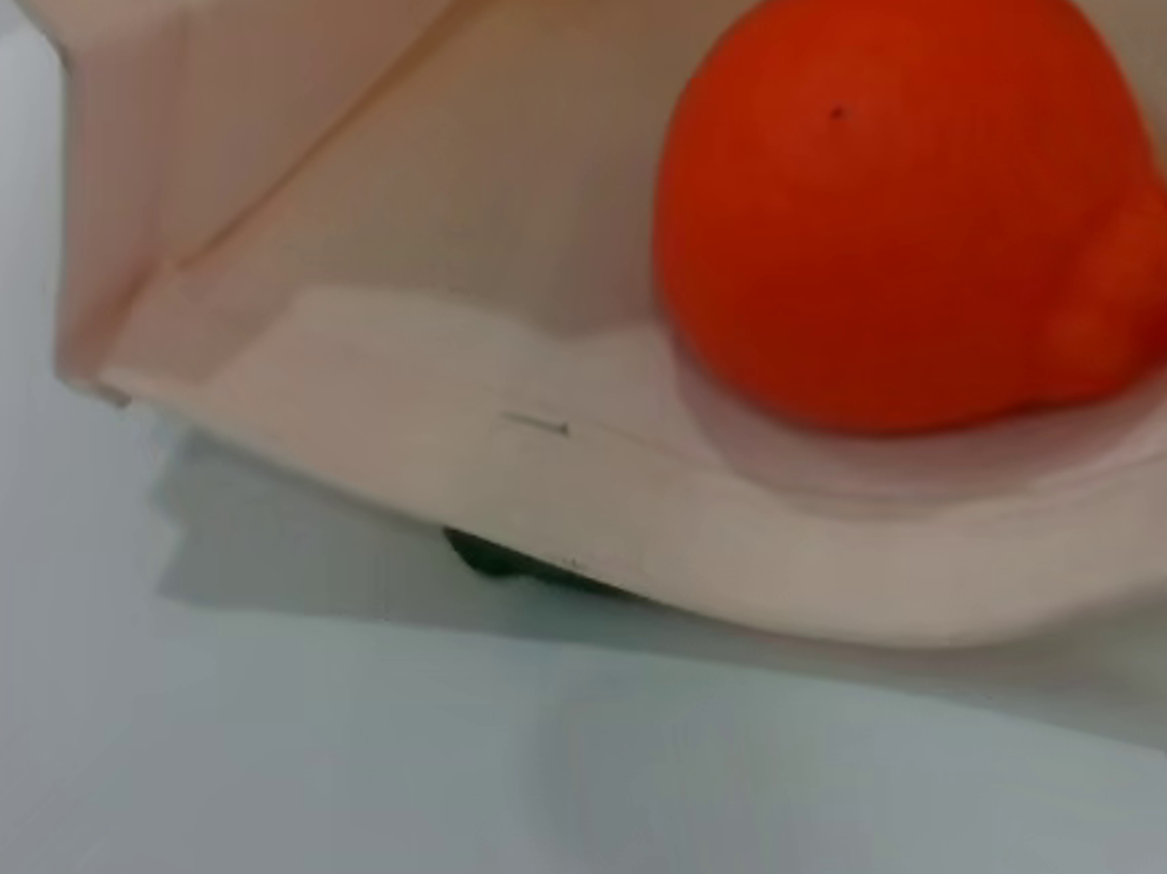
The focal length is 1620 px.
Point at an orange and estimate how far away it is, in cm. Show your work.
Pixel: (920, 224)
Edge pixels: (657, 248), (1147, 136)
Size in pixels = sqrt((1147 - 657)^2 + (248 - 136)^2) = 503 px
True size ≈ 7.9 cm
Depth = focal length * true size / size in pixels = 1620 * 7.9 / 503 = 25.4 cm
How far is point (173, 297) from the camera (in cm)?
32.5
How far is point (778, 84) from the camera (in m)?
0.261
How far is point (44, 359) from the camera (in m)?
0.362
